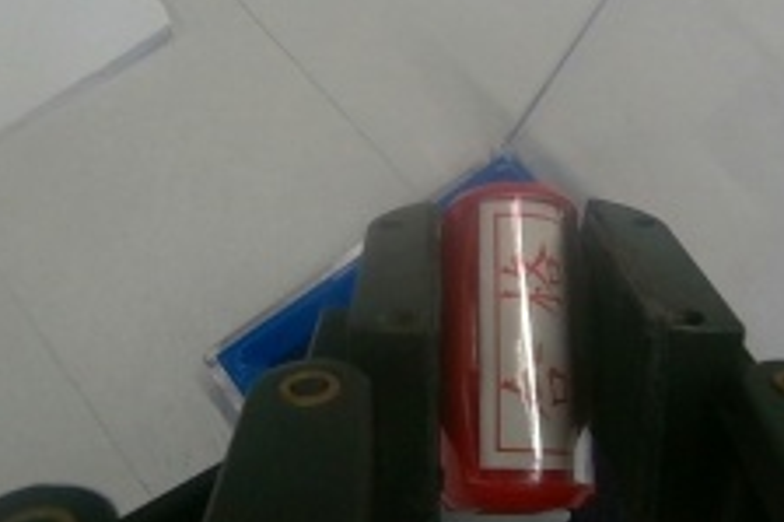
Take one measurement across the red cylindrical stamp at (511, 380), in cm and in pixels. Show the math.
True size ≈ 3.8 cm
Opposite edges: (501, 187), (518, 513)
Apparent size = sqrt((518 - 501)^2 + (513 - 187)^2) = 326 px
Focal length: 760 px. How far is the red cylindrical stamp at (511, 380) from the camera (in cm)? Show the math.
Distance from the camera = focal length * true size / apparent size = 760 * 3.8 / 326 = 8.9 cm
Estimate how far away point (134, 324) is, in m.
0.179
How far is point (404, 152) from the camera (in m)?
0.202
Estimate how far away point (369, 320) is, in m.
0.076
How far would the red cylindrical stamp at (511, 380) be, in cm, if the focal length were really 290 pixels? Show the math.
Distance from the camera = focal length * true size / apparent size = 290 * 3.8 / 326 = 3.4 cm
